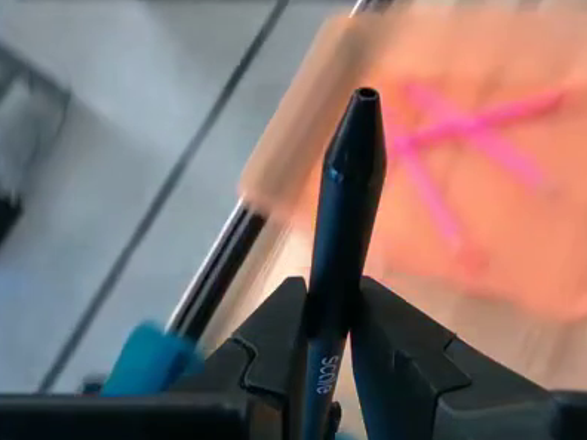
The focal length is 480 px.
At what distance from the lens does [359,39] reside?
0.421 metres

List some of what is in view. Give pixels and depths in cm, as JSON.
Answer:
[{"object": "dark pen", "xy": [341, 228], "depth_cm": 8.6}]

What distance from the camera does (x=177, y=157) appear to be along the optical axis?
6.899 ft

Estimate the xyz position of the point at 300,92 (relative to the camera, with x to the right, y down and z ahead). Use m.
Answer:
(0.006, -0.107, 0.402)

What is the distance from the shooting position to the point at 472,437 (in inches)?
2.07

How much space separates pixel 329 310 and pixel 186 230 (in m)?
1.832

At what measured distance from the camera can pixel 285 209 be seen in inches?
15.90

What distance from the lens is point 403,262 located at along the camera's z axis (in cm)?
35.1

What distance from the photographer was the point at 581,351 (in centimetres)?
27.2

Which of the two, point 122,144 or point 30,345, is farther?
point 122,144

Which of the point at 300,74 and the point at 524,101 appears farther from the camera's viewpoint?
the point at 300,74

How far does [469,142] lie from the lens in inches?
14.38

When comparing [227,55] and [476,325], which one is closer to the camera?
[476,325]

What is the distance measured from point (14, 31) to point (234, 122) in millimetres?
2846

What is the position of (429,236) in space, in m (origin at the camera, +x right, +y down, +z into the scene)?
(0.099, 0.012, 0.350)

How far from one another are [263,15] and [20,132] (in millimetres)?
1771

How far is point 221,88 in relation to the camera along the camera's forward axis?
215.3 centimetres

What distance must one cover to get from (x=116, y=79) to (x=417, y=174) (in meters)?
2.706
